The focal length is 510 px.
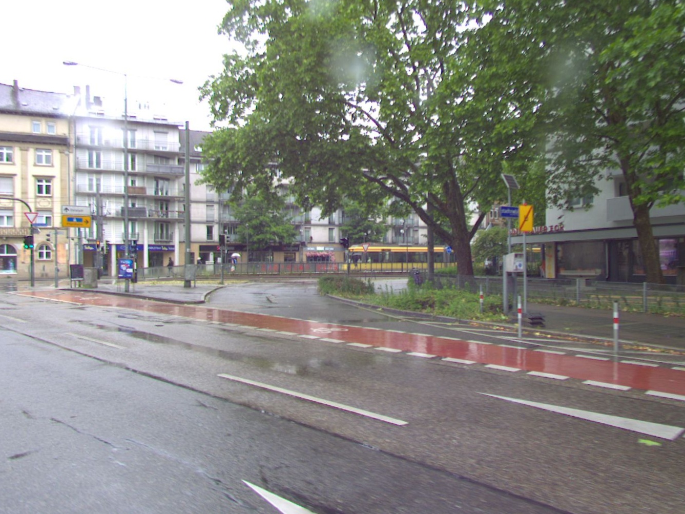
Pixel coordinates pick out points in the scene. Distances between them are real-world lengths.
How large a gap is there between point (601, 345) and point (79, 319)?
13264 millimetres

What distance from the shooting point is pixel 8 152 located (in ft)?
199

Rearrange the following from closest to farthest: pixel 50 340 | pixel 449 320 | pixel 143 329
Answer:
1. pixel 50 340
2. pixel 143 329
3. pixel 449 320

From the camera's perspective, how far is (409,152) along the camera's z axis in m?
21.6

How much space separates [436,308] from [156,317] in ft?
27.1

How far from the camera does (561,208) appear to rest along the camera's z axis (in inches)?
1216

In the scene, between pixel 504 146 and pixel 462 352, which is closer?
pixel 504 146

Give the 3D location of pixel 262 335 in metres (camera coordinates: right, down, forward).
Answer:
(-1.74, 1.65, 10.96)

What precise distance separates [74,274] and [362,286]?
48.0 meters

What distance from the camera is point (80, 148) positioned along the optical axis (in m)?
60.5

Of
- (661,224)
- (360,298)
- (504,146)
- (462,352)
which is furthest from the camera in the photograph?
(661,224)

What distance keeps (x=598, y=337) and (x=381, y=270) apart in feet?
137

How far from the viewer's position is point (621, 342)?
9291 mm

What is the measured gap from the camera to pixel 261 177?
24507mm

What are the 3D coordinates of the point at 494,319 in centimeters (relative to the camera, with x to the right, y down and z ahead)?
(386, 155, 1311)

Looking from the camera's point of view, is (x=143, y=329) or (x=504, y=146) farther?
(x=504, y=146)

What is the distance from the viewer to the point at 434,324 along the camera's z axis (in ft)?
46.4

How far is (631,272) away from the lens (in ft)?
103

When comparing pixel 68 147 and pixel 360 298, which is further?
pixel 68 147

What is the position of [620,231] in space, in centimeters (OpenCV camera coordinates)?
(1606, -142, 2996)

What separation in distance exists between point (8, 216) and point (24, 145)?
26.4 feet

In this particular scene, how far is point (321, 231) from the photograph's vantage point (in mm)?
77182

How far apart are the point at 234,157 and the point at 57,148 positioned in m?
46.7
